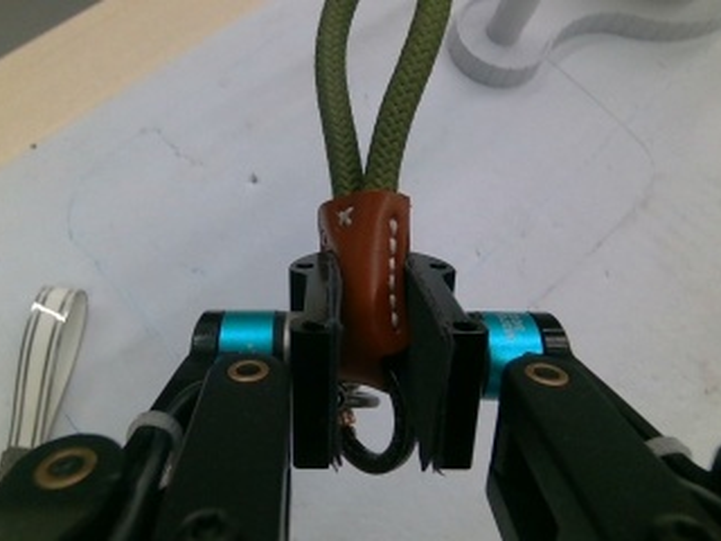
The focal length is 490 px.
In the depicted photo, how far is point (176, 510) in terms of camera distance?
0.045 metres

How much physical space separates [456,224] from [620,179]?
104mm

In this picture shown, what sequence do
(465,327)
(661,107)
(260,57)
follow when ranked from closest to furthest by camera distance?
1. (465,327)
2. (260,57)
3. (661,107)

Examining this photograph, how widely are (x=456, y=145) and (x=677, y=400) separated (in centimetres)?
17.5

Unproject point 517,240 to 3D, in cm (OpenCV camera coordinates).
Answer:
(8.5, -1.7, 27.5)

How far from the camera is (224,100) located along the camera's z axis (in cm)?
27.7

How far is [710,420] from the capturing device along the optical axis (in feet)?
0.849

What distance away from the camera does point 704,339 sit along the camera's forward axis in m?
0.272

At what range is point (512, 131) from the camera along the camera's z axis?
295mm

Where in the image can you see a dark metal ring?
(372, 445)

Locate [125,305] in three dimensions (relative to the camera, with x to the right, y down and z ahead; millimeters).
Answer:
(-119, 18, 237)

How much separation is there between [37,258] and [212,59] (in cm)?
15.0

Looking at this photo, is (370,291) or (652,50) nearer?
(370,291)

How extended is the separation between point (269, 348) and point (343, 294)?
16 mm

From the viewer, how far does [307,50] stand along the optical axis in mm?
295

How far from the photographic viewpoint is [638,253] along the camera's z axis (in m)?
0.282

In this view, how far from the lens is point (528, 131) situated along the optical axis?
29.7cm

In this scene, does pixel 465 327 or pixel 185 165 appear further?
pixel 185 165
